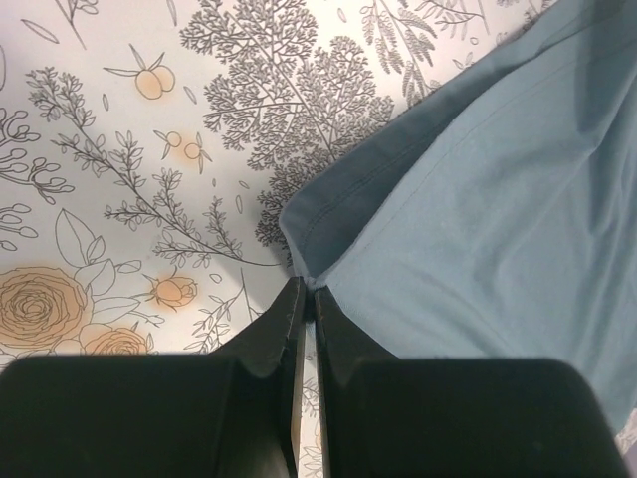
**ok so the spot at [156, 285] and the spot at [234, 348], which one is further away from the camera in this shot
Answer in JSON.**
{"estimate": "spot at [156, 285]"}

**How long would a straight line from the spot at [156, 285] to the spot at [17, 329] be, in centimetres? Answer in JSON.**
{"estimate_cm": 5.7}

**Camera distance of the spot at [580, 125], in centimetres? Answer in JSON.**
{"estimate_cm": 28.5}

**Does the gap between the lens and the spot at [178, 174] exceed 7.7 cm? Answer in JSON.**
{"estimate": true}

